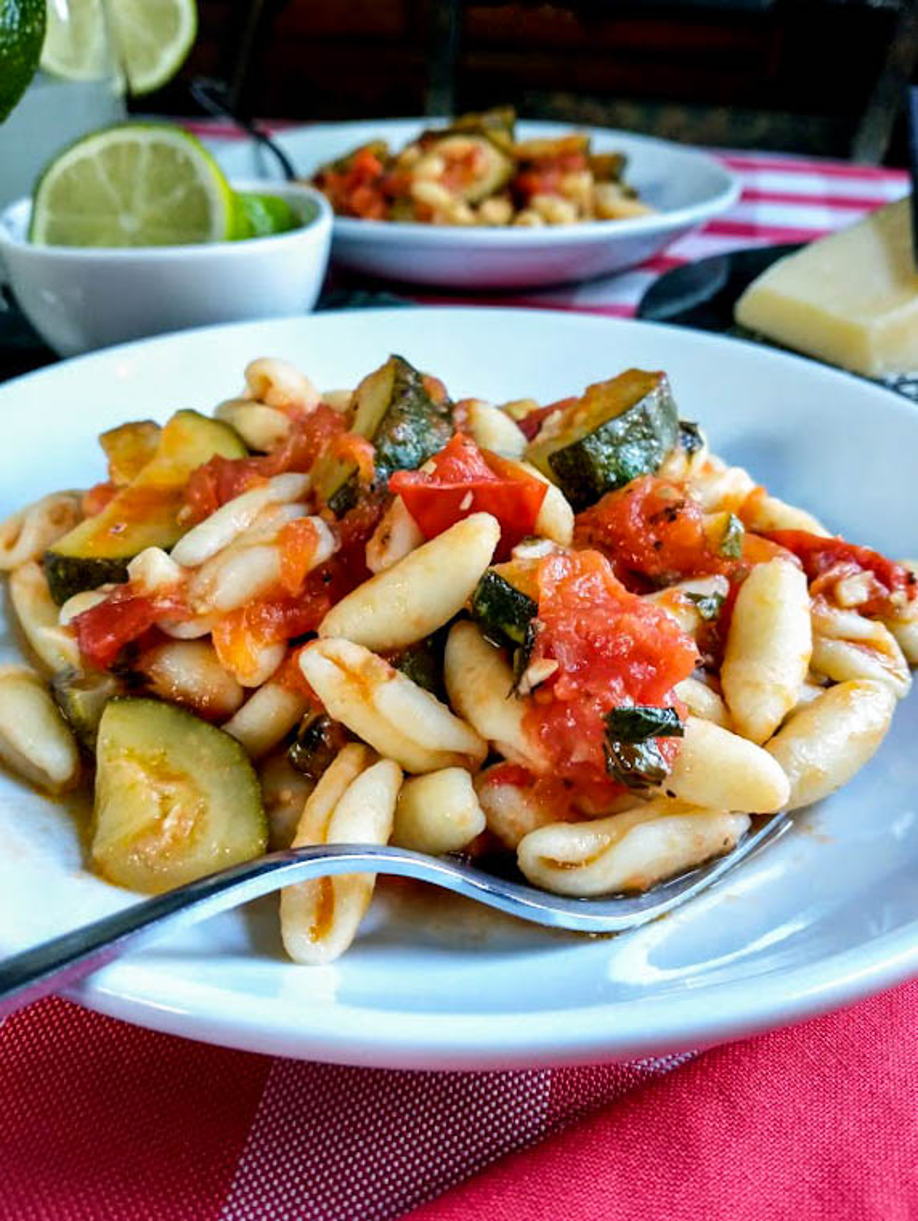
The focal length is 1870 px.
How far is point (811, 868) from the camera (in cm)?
29.1
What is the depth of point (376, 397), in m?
0.337
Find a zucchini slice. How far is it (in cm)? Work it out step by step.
Location: (138, 509)
Opposite edges: (53, 597), (220, 422)
Span in pixels = √((220 - 53)² + (597 - 422)²) = 242 px
Real span ≈ 4.4 cm
Distance from the camera = focal length × real span / span in pixels = 1870 × 4.4 / 242 = 34.0 cm
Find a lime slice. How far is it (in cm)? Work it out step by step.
Location: (134, 191)
Opposite edges: (34, 198), (228, 186)
Span in pixels = √((228 - 34)² + (198 - 186)²) = 194 px
Real span ≈ 4.5 cm
Distance from the camera = focal length × real span / span in pixels = 1870 × 4.5 / 194 = 43.4 cm
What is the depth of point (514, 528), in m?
0.323
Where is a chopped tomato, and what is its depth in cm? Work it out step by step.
Location: (597, 666)
Opposite edges: (594, 801), (604, 557)
Span in pixels = √((604 - 594)² + (801 - 557)²) = 244 px
Real span ≈ 3.9 cm
Distance from the camera = focal length × real span / span in pixels = 1870 × 3.9 / 244 = 29.9 cm
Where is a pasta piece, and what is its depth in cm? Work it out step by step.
Location: (628, 847)
Opposite edges: (520, 868), (748, 825)
Span in pixels = √((748 - 520)² + (868 - 825)²) = 232 px
Real span ≈ 3.6 cm
Distance from the camera = focal length × real span / span in pixels = 1870 × 3.6 / 232 = 29.0 cm
